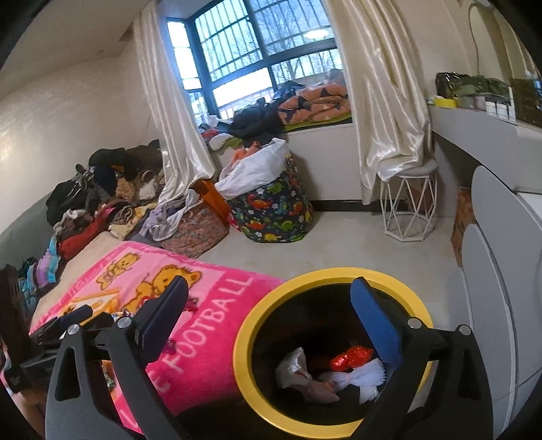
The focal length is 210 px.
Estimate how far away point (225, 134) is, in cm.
171.5
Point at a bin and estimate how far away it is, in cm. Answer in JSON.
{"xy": [309, 312], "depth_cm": 34.3}
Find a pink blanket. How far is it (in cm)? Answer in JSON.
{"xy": [196, 375], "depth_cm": 24.2}
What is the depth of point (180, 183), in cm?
171.4
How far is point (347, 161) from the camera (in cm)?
126.7
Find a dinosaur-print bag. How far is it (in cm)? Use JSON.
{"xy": [275, 213], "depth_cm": 124.3}
